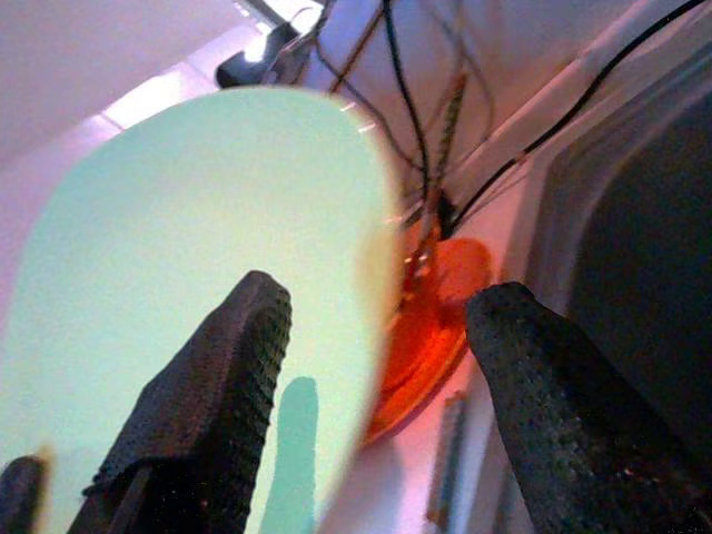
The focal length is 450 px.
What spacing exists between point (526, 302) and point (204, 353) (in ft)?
0.20

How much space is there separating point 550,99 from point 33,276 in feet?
1.40

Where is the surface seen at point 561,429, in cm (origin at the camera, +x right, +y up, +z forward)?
(3.0, -2.4, 6.4)

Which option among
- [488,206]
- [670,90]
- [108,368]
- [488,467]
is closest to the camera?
[108,368]

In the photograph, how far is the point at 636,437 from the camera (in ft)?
0.20

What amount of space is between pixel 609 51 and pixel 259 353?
0.42 metres

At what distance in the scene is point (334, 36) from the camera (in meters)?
0.43

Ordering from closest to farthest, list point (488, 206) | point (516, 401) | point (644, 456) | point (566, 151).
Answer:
point (644, 456)
point (516, 401)
point (566, 151)
point (488, 206)

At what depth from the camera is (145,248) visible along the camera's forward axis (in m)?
0.20

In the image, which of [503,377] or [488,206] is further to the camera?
[488,206]

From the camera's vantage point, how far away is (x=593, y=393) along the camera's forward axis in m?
0.07

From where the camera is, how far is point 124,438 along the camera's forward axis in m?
0.06

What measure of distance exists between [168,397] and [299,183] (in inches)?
4.45

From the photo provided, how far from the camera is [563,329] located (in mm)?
79

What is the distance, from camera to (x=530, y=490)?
71 millimetres

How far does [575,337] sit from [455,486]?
19.5cm

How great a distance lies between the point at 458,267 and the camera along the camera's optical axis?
0.37m

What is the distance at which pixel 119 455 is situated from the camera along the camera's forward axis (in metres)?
0.06

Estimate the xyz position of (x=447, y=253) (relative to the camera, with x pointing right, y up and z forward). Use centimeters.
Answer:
(8.6, 1.0, 40.7)

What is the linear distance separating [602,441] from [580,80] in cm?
42.1

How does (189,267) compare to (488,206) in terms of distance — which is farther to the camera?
(488,206)

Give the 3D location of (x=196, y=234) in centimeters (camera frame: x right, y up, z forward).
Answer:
(-6.9, 1.3, 19.6)

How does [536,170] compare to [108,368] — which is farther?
[536,170]
